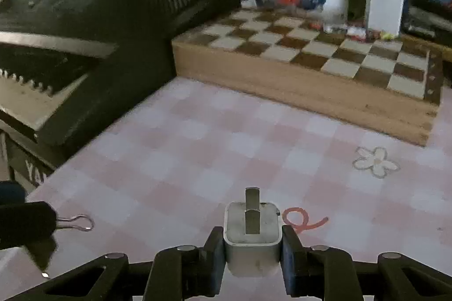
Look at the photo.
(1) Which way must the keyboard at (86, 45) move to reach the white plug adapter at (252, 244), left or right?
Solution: right
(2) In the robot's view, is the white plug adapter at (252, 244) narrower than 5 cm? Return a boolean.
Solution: true
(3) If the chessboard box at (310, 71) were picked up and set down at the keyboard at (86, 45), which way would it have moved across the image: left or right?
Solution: left
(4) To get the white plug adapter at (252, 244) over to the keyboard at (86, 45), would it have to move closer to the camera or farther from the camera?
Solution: farther
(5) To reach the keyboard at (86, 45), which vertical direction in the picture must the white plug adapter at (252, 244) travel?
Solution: up
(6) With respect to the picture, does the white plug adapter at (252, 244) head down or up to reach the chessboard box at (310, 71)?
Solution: up
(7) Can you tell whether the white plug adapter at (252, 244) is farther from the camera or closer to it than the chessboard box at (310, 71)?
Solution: closer
